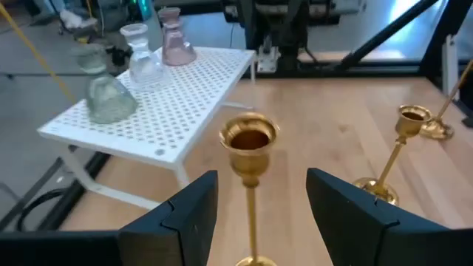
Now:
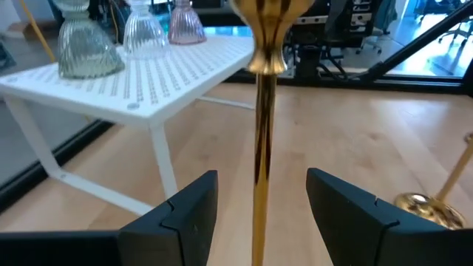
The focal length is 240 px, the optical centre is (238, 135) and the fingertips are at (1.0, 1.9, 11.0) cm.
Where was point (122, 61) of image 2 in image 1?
[135, 100]
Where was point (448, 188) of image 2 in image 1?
[388, 169]
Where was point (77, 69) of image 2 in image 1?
[104, 116]
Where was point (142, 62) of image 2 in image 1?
[149, 93]
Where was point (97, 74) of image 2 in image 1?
[120, 117]
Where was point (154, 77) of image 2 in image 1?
[166, 114]
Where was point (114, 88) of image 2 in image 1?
[139, 131]
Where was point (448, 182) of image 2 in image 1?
[388, 164]
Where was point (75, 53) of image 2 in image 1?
[101, 103]
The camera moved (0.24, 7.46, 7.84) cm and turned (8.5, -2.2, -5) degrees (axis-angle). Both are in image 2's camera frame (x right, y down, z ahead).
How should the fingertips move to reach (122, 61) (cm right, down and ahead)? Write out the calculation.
In image 1: (135, 100)
Lens distortion: small
With the camera's turn undone = (135, 100) rotated by (-8.5, 2.2, 5) degrees = (149, 128)
Disparity in y = 128 - 61 = 67 px
Pixels from centre = 128 - 135 = -7 px
Depth = (focal length × move down - pixels from centre × move ahead) / disparity = (240 × 7.46 - (-7) × 7.84) / 67 = (1790.4 - (-54.88)) / 67 = 1845.28 / 67 = 27.5 cm
Right of the camera = (x - centre x) × depth / focal length = (122 - 238) × 27.5 / 240 = -13.3 cm
Down from the camera = (y - centre y) × depth / focal length = (61 - 135) × 27.5 / 240 = -8.5 cm
From the fingertips = (right, down, depth) - fingertips = (-13.3, -8.5, 27.5) - (1.0, 1.9, 11.0) = (-14.3, -10.4, 16.5) cm
Would the fingertips close on that exact spot? no
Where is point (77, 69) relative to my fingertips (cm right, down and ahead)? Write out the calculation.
In image 1: (104, 116)
Lens distortion: small
With the camera's turn undone = (104, 116) rotated by (-8.5, 2.2, 5) degrees = (117, 141)
Disparity in y = 141 - 69 = 72 px
Pixels from centre = 141 - 135 = 6 px
Depth = (focal length × move down - pixels from centre × move ahead) / disparity = (240 × 7.46 - 6 × 7.84) / 72 = (1790.4 - 47.04) / 72 = 1743.36 / 72 = 24.2 cm
Right of the camera ≈ -16.5 cm
Down from the camera ≈ -6.7 cm
From the fingertips = (right, down, depth) - fingertips = (-16.5, -6.7, 24.2) - (1.0, 1.9, 11.0) = (-17.5, -8.6, 13.2) cm
Would the fingertips close on that exact spot? no
